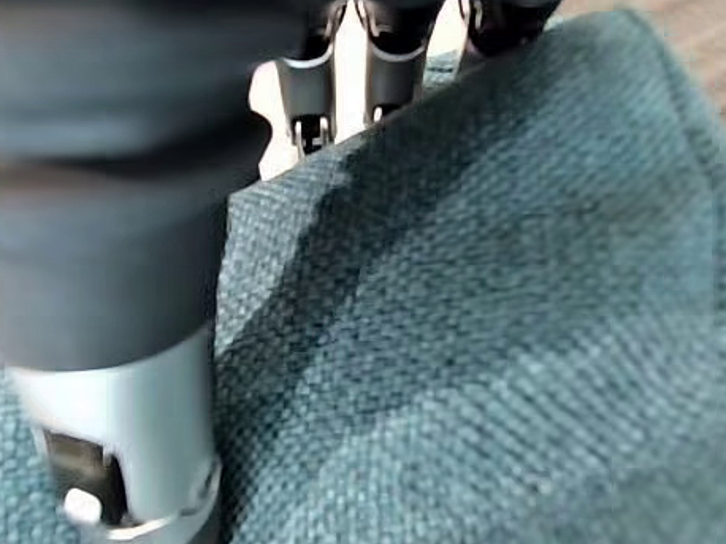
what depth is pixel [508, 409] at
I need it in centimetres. ~8.4cm.
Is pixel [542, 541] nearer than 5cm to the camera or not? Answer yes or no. No.
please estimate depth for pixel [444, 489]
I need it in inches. ~3.0in.
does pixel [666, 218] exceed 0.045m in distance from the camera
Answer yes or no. Yes.
